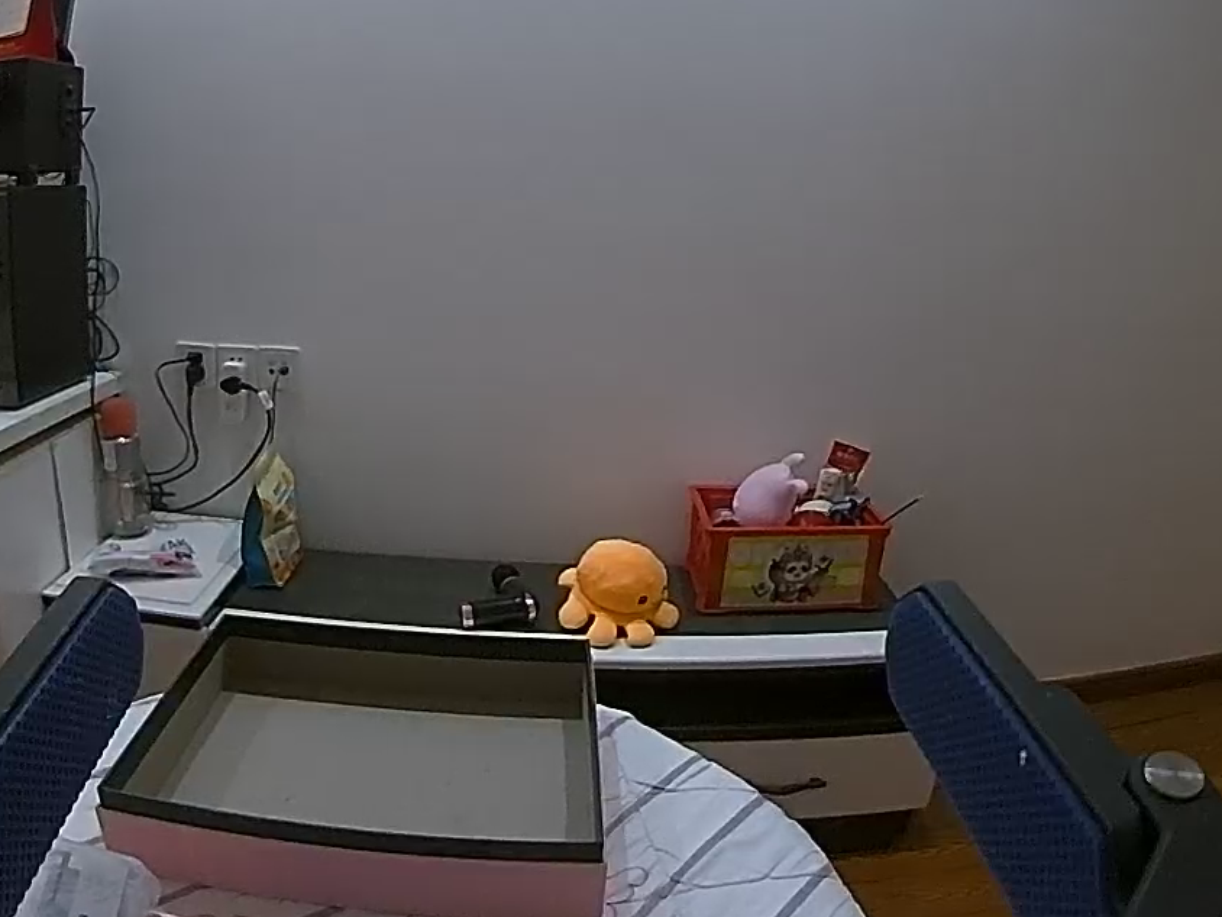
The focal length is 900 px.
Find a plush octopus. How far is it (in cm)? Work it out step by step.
Pixel: (621, 585)
Endpoints: (563, 595), (668, 591)
Size in pixels = √((668 − 563)² + (595 − 591)²) = 105 px
Physical size ≈ 16.9 cm
Depth = focal length × physical size ÷ size in pixels = 900 × 16.9 ÷ 105 = 144.9 cm
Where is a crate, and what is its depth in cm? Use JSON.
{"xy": [788, 549], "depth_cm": 140.4}
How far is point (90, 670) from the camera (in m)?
0.096
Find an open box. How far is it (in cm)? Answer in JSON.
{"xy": [368, 756], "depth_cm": 55.0}
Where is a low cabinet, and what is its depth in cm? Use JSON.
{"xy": [411, 583], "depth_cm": 153.5}
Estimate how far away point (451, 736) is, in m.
0.579
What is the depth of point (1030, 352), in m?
1.557
